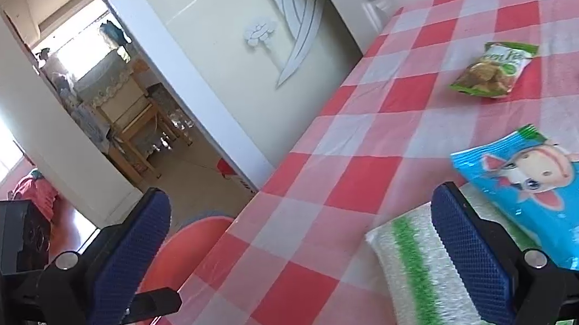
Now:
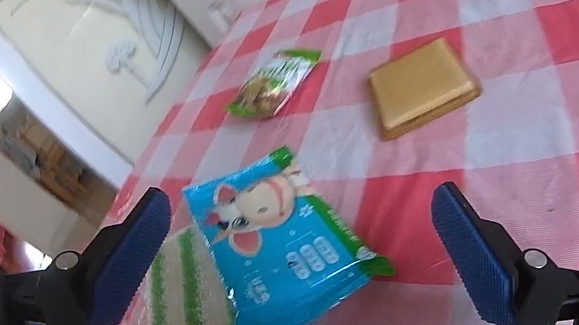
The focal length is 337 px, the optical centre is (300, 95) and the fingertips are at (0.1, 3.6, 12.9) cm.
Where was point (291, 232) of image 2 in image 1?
out of view
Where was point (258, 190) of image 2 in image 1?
[534, 157]
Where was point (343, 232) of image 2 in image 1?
out of view
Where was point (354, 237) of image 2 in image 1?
out of view
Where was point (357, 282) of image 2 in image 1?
out of view
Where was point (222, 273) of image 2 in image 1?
[534, 228]
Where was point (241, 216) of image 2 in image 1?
[530, 178]
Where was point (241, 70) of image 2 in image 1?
[433, 59]
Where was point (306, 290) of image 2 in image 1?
out of view
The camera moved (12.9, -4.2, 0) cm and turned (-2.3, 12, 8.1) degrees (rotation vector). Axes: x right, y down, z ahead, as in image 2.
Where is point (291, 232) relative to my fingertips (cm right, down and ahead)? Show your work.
Match in image 1: out of view, so can't triangulate
Estimated depth ≈ 15.5 cm
Right of the camera ≈ -0.4 cm
Down from the camera ≈ 6.7 cm
Offset = (right, down, depth) − fingertips = (-0.4, 6.7, 15.5) − (0.1, 3.6, 12.9) = (-0.5, 3.1, 2.6) cm
Between the fingers? no
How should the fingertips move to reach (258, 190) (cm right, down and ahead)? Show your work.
Match in image 1: (534, 157)
Lens distortion: too large to triangulate
Estimated depth ≈ 18.8 cm
Right of the camera ≈ -2.4 cm
Down from the camera ≈ 5.5 cm
Offset = (right, down, depth) − fingertips = (-2.4, 5.5, 18.8) − (0.1, 3.6, 12.9) = (-2.5, 1.9, 5.9) cm
Between the fingers? no
